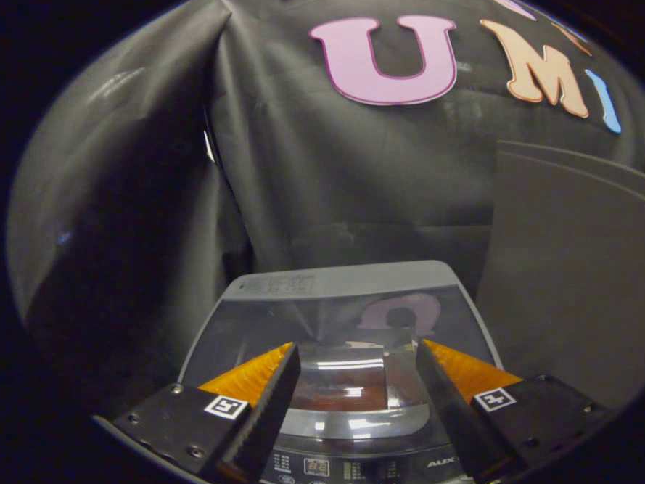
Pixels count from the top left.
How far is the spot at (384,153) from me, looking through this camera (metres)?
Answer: 0.285 metres
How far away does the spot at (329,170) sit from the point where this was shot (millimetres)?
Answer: 308 millimetres
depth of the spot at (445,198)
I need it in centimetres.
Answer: 29.6 centimetres
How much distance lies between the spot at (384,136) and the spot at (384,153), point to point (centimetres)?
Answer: 2.8 centimetres
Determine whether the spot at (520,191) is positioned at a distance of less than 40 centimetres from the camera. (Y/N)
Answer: Y
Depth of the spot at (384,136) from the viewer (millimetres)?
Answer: 274 millimetres
